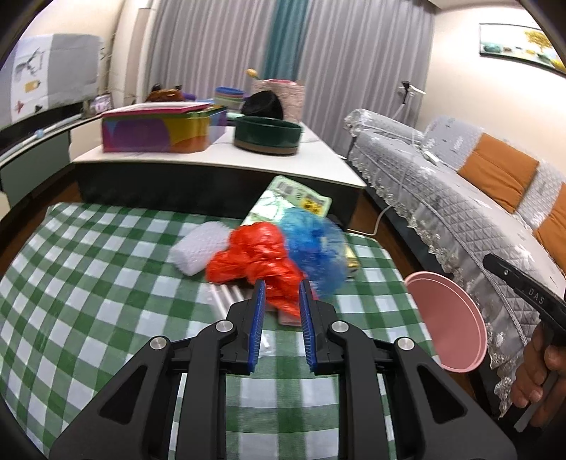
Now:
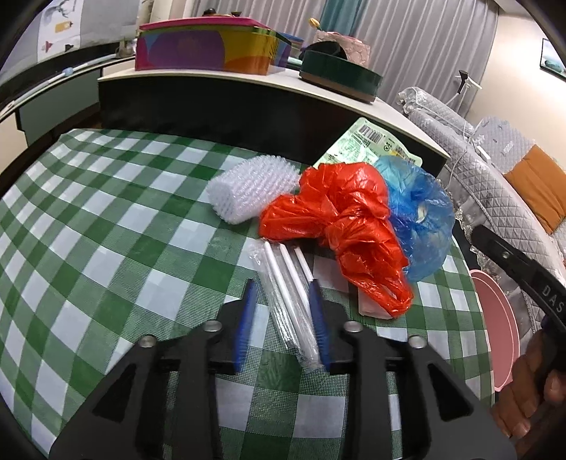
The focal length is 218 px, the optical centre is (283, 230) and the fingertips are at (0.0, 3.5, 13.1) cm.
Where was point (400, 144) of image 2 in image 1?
[311, 191]
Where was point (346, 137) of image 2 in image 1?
[265, 195]
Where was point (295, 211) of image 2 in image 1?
[226, 262]
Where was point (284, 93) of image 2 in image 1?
[216, 169]
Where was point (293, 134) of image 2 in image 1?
[229, 198]
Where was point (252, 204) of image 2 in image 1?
[200, 261]
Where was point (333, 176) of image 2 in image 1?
[244, 236]
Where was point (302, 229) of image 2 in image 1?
[233, 273]
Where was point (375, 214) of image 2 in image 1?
[272, 257]
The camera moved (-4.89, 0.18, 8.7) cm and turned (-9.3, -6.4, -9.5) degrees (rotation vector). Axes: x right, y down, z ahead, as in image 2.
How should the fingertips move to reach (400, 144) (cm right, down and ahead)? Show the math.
Same point in image 1: (311, 191)
Lens distortion: too large to triangulate
Depth by eye ≈ 21.6 cm
Right of the camera ≈ 13.9 cm
Down from the camera ≈ -10.2 cm
From the fingertips = (right, down, depth) − fingertips = (13.9, -10.2, 21.6) − (0.0, 3.5, 13.1) = (13.9, -13.7, 8.5) cm
Would the fingertips close on that exact spot? no
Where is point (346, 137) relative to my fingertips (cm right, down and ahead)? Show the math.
Same point in image 1: (265, 195)
Lens distortion: too large to triangulate
Depth by eye ≈ 22.8 cm
Right of the camera ≈ 7.3 cm
Down from the camera ≈ -10.8 cm
From the fingertips = (right, down, depth) − fingertips = (7.3, -10.8, 22.8) − (0.0, 3.5, 13.1) = (7.3, -14.3, 9.7) cm
Would the fingertips close on that exact spot? no
